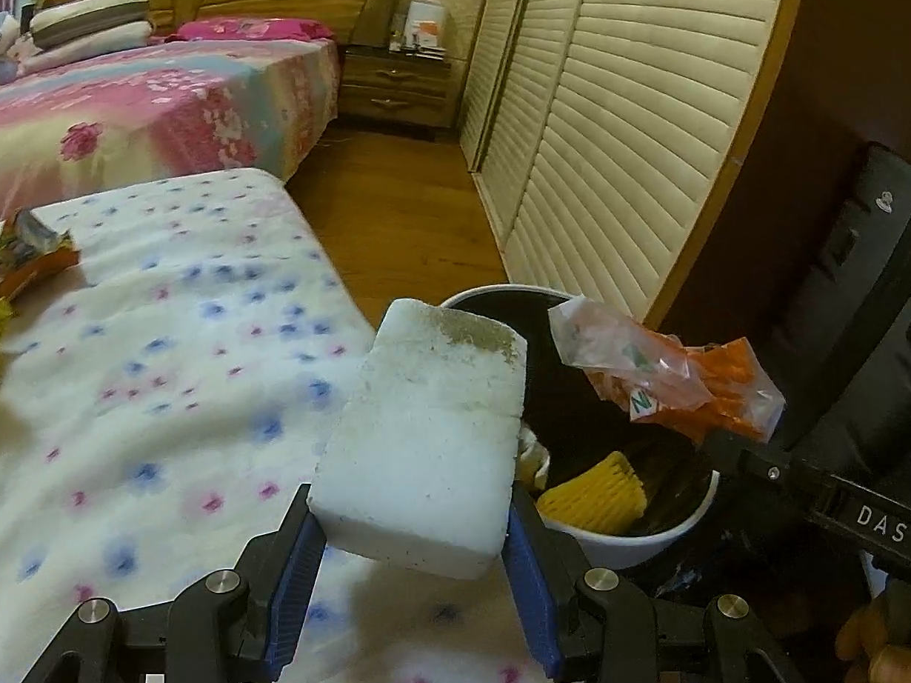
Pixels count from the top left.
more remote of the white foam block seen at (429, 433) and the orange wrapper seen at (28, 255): orange wrapper
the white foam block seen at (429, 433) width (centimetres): 4.7
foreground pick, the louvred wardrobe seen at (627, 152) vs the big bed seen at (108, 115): big bed
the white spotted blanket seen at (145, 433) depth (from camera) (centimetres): 16.2
